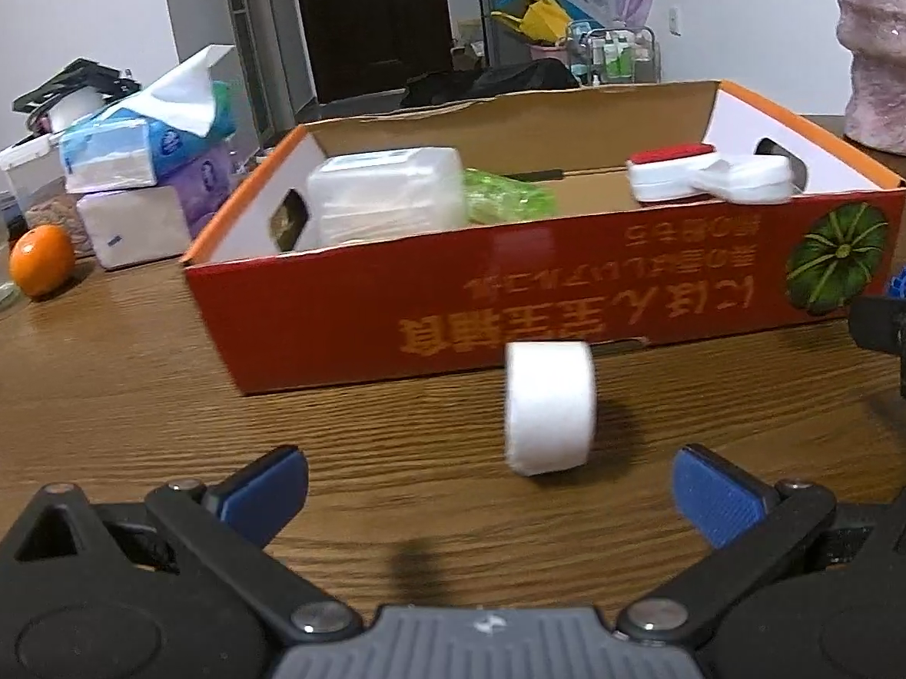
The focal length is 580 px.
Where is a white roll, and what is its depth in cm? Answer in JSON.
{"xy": [552, 383], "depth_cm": 17.7}
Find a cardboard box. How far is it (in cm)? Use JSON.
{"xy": [612, 269], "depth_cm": 22.4}
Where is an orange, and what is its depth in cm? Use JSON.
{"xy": [44, 258], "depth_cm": 36.9}
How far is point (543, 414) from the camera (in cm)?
17.4
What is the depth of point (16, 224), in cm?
42.5
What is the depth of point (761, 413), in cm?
21.0
